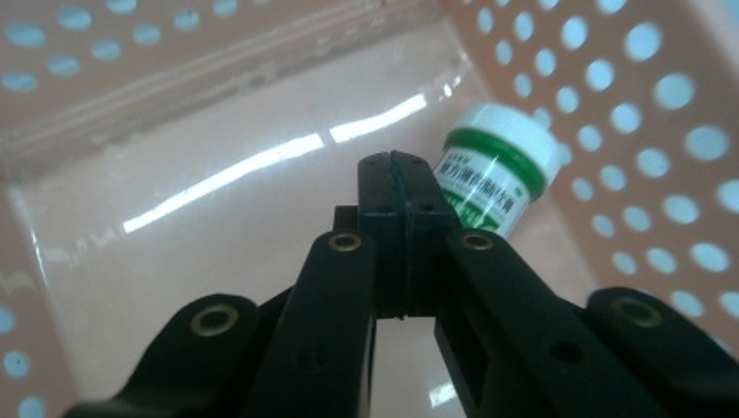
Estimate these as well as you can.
- camera to the green-capped bottle located at (494, 178) distance pls
- 0.118 m
- What is the distance between the camera and the spot at (565, 249)?
- 0.155 m
- Estimate depth: the spot at (413, 152).
- 0.158 m
- How far away does the spot at (555, 241) sit from the point where this was shot?
- 0.156 m
- Can you tell how far the spot at (204, 103) is from the camera?
- 0.154 m
- Estimate the distance from the camera to the spot at (142, 70).
- 0.148 m
- Which one's nearer, the spot at (443, 122) or the spot at (448, 319)?
- the spot at (448, 319)
- Give me the direct distance from the spot at (204, 103) to the green-capped bottle located at (494, 178).
- 0.117 m
